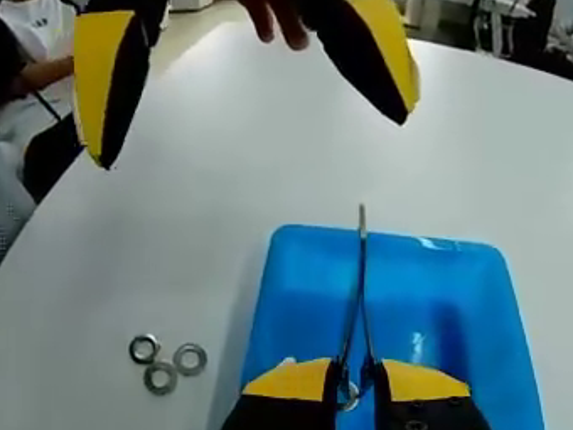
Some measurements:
Query: Is the tweezers located at column 363, row 277 at a shallower depth than point column 176, row 241? (Y/N)
Result: Y
Query: what depth is point column 262, row 182 at
Report lengths in millimetres.
Result: 286
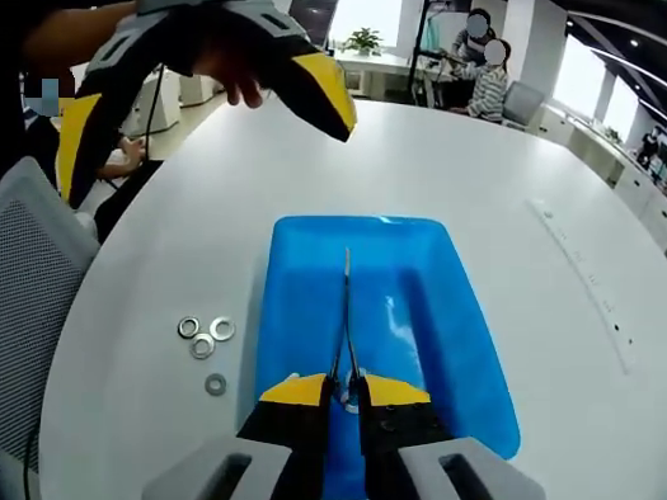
Query: Is point column 470, row 435 at a shallower depth than the container located at column 422, row 326? (Y/N)
Result: Y
Query: what depth is point column 402, row 45 at
Report lengths in millimetres.
Result: 2982
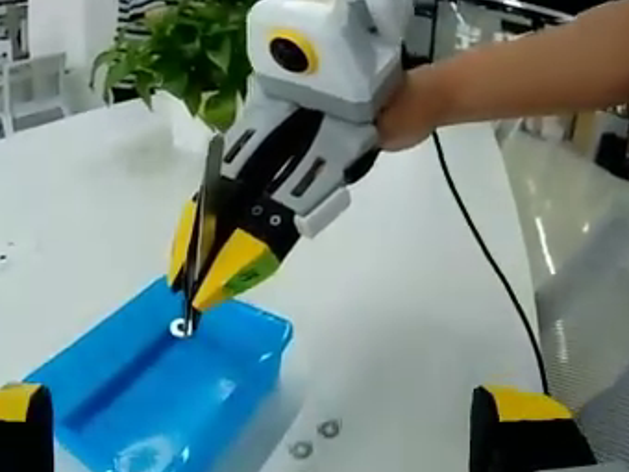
Query: Is point column 222, row 276 at a shallower depth than point column 82, row 87? (Y/N)
Result: Y
Query: what depth is the tweezers located at column 202, row 236 at
Report lengths in millimetres.
Result: 199
